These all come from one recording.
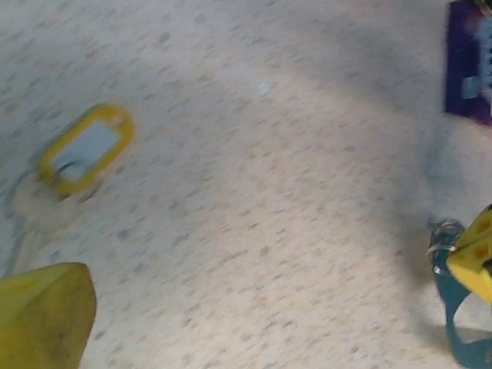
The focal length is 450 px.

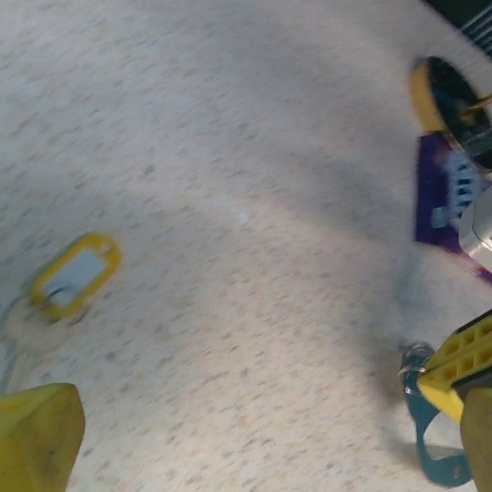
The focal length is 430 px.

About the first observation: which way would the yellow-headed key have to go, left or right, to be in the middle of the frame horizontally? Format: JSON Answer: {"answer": "right"}
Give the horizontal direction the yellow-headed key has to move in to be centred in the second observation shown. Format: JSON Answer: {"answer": "right"}
